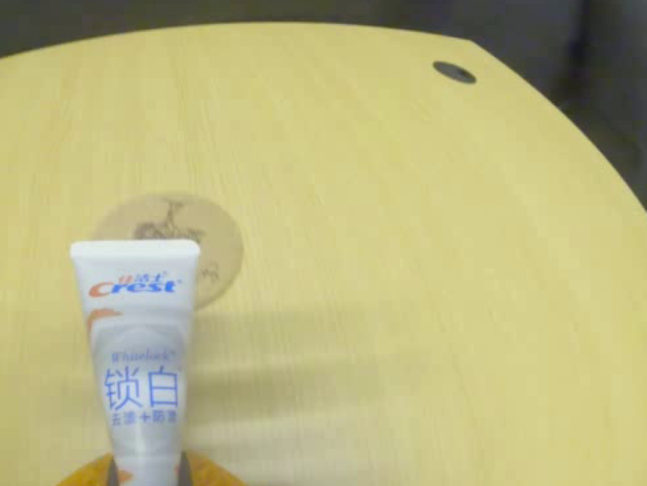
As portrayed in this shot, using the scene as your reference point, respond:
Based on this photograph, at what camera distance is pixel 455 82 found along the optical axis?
470mm

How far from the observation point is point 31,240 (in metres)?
0.24

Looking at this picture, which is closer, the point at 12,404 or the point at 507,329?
the point at 12,404

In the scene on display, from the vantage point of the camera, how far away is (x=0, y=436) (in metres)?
0.15

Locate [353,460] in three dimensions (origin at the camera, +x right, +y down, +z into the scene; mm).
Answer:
(24, 115, 191)

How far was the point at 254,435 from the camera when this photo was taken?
7.46 inches

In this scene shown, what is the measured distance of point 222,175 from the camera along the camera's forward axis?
0.31 meters

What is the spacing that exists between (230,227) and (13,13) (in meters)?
0.51

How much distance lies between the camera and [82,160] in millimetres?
302

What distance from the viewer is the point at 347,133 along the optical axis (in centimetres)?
36.2

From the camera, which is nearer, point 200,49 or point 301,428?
point 301,428

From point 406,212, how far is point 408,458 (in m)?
0.18

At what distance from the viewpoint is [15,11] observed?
16.56 inches

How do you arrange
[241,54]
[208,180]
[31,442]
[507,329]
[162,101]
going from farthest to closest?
[241,54]
[162,101]
[208,180]
[507,329]
[31,442]

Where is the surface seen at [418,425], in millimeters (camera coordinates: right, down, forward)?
(58, 100, 210)

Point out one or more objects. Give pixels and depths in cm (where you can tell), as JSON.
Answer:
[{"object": "toothpaste tube", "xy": [140, 359]}, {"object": "coaster", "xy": [175, 224], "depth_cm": 27.0}]

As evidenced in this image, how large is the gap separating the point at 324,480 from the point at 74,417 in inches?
5.15

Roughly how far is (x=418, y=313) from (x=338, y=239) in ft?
0.24
